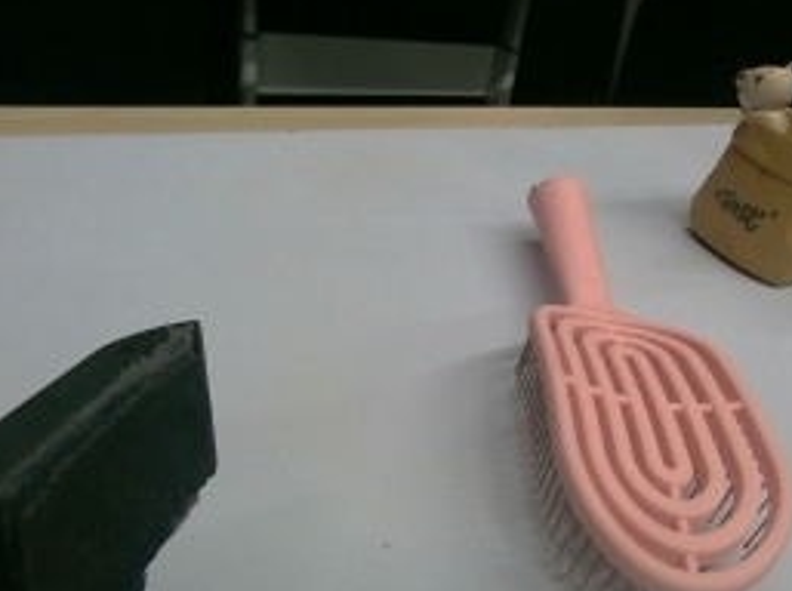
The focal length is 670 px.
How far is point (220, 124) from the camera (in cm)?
45.3
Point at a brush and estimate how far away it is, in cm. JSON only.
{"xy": [661, 472], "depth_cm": 18.7}
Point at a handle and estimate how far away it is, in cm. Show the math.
Location: (556, 198)
Endpoints: (549, 254), (596, 239)
Span in the image = √((596 − 549)² + (254 − 239)²) = 49 px
Physical span ≈ 2.3 cm
Depth = focal length × physical span ÷ span in the image = 670 × 2.3 ÷ 49 = 31.4 cm
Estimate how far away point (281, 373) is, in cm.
23.7
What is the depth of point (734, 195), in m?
0.366
